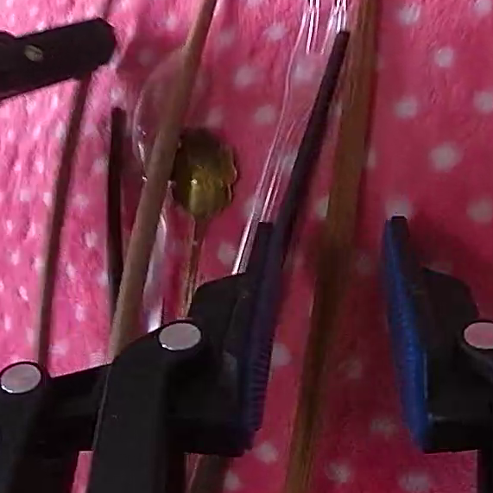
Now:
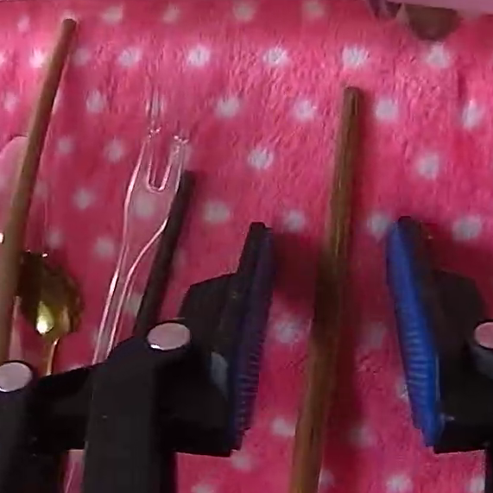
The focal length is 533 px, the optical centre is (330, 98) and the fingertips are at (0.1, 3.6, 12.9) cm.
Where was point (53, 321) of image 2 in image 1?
[207, 197]
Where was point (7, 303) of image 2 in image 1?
[156, 197]
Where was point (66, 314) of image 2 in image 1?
[220, 188]
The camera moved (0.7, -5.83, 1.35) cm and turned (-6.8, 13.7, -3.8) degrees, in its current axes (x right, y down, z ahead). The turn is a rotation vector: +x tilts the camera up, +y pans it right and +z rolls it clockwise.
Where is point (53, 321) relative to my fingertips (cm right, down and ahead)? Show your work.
Match in image 1: (207, 197)
Lens distortion: too large to triangulate
Estimated depth ≈ 13.1 cm
Right of the camera ≈ -8.1 cm
Down from the camera ≈ 6.5 cm
From the fingertips = (right, down, depth) − fingertips = (-8.1, 6.5, 13.1) − (0.1, 3.6, 12.9) = (-8.2, 2.9, 0.2) cm
Is that point where the fingertips would close? no
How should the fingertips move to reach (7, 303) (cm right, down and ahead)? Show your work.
Match in image 1: (156, 197)
Lens distortion: too large to triangulate
Estimated depth ≈ 12.8 cm
Right of the camera ≈ -9.6 cm
Down from the camera ≈ 6.1 cm
From the fingertips = (right, down, depth) − fingertips = (-9.6, 6.1, 12.8) − (0.1, 3.6, 12.9) = (-9.7, 2.5, -0.1) cm
Is that point where the fingertips would close? no
